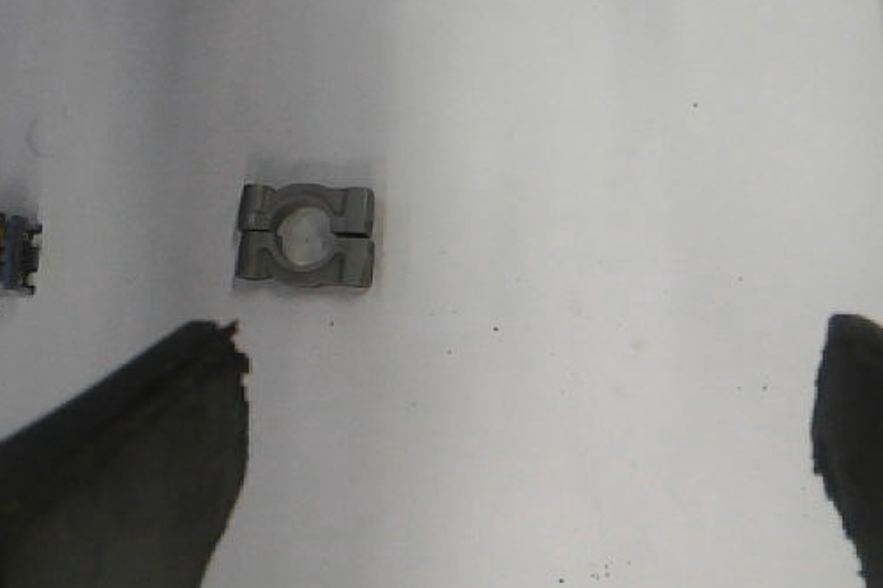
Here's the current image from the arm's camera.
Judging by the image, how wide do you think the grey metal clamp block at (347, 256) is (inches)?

Roughly 2.0 in

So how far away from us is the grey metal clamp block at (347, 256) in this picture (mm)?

Roughly 335 mm

